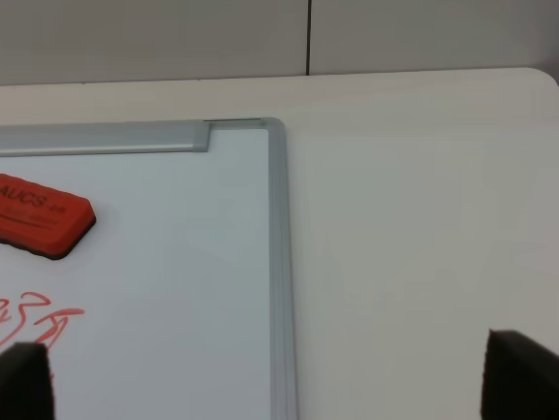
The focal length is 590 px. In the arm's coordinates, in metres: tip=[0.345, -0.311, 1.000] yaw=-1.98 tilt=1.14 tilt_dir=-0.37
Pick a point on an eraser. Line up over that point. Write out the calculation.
Eraser: at (30, 216)
Where the gripper would land: below the image
Gap right in the image ≈ -0.189 m
Gap up in the image ≈ 0.271 m
Image right, in the arm's axes = (cos(yaw), sin(yaw)) = (cos(-1.98), sin(-1.98)) = (-0.398, -0.917)
Image up, in the arm's axes = (-sin(yaw), cos(yaw)) = (0.917, -0.398)
Move = gap right × image right + gap up × image up = -0.189 × (-0.398, -0.917) + 0.271 × (0.917, -0.398) = (0.324, 0.065) m
New position = tip + move = (0.345, -0.311) + (0.324, 0.065) = (0.669, -0.246) m
Distance to move = √(0.324² + 0.065²) = 0.330 m
Lined up already (within 0.02 m)? 0.330 ≥ 0.02, so no
